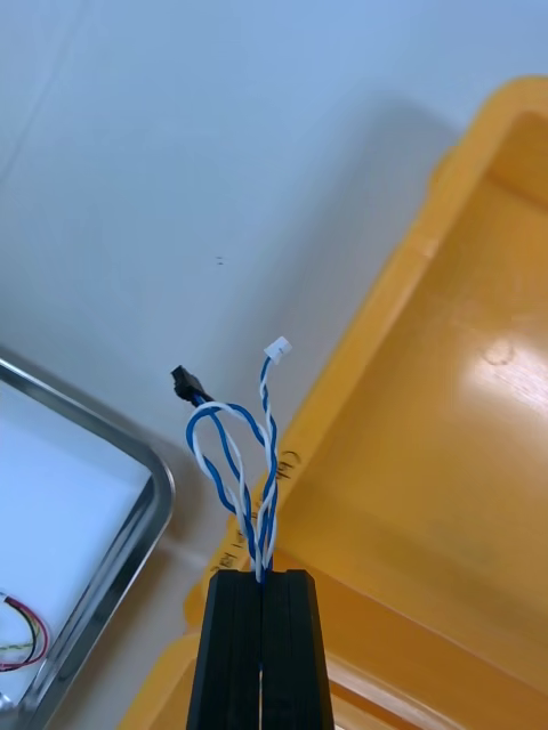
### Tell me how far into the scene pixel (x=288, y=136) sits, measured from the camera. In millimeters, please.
265

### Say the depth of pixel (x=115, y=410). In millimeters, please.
292

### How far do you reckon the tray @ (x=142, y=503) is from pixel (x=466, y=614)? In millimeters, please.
231

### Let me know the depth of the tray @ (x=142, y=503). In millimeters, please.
292

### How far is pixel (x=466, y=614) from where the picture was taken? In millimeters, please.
302

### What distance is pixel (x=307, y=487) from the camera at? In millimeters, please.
295

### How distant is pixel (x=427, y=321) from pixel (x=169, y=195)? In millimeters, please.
175

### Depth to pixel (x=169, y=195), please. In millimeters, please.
272

